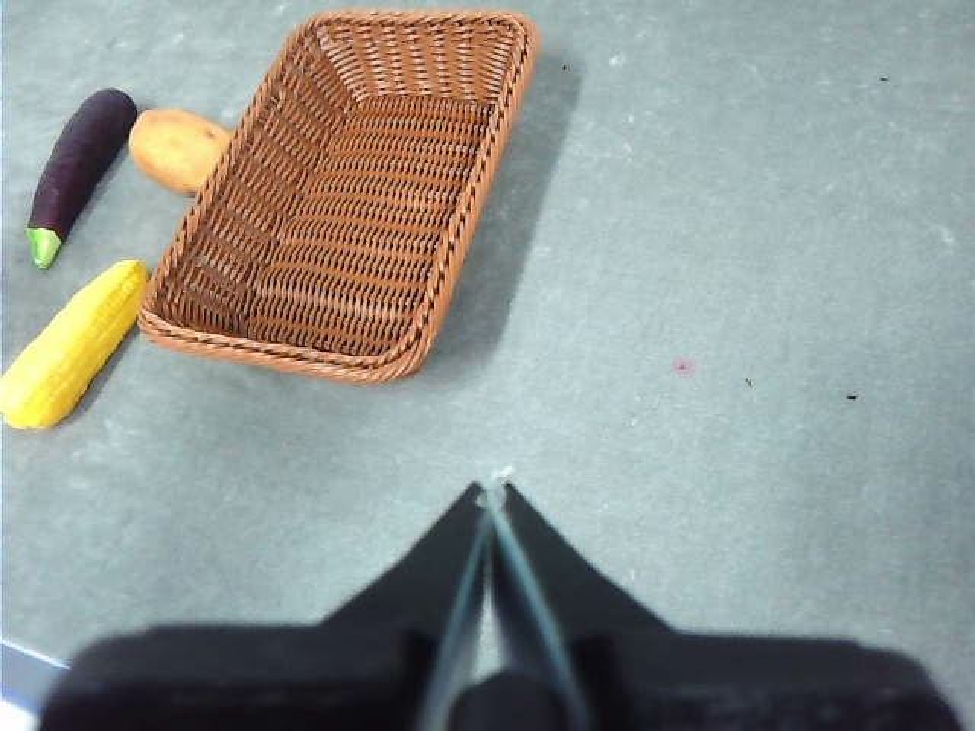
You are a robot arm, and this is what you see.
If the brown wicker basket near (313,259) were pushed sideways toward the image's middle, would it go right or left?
right
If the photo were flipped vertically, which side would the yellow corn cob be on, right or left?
left
